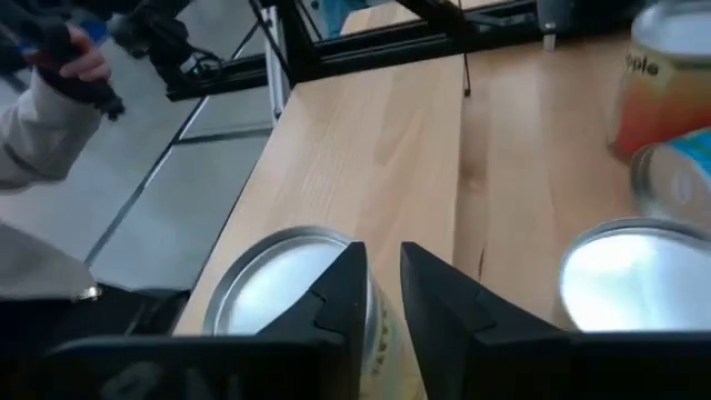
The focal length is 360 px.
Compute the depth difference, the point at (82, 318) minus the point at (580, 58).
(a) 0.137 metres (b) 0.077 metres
(b) 0.077 metres
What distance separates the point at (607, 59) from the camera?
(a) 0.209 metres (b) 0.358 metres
(b) 0.358 metres
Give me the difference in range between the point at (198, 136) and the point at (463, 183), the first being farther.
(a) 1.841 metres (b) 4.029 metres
(a) 1.841 metres
